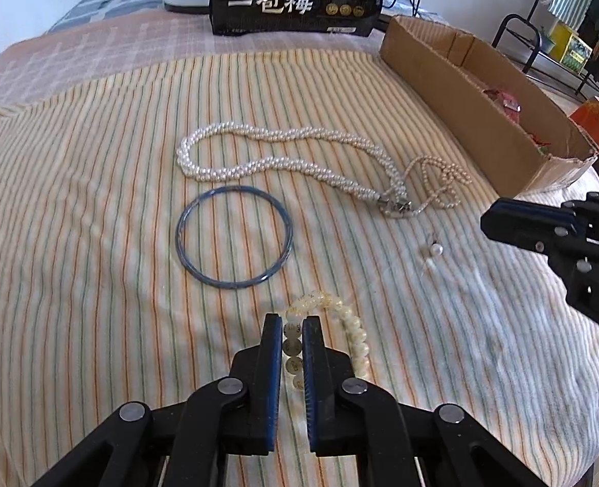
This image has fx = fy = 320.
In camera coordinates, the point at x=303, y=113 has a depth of 10.0 in.
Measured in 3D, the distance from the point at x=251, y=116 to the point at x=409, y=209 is 5.7 in.
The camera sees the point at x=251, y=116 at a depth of 9.6 in.
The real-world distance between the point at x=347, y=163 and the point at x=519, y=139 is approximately 5.8 in.
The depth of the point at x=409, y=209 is 8.1 in.
